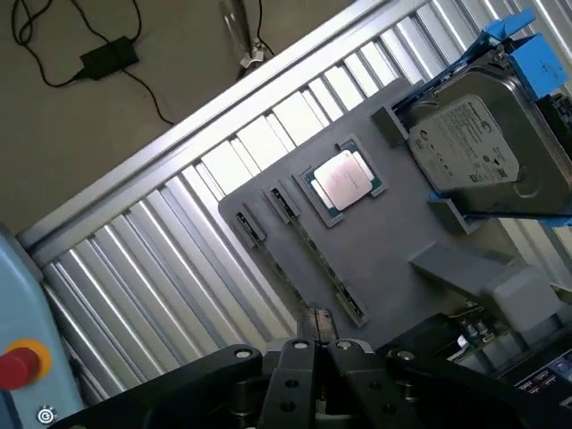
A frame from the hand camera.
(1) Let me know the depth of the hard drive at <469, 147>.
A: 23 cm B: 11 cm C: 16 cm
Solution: A
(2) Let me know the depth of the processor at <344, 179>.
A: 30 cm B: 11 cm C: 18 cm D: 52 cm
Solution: A
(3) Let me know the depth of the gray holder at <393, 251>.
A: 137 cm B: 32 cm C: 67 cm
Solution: B
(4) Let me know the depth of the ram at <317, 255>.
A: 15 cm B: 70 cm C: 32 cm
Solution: C
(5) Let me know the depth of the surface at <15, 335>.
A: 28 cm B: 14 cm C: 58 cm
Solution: A
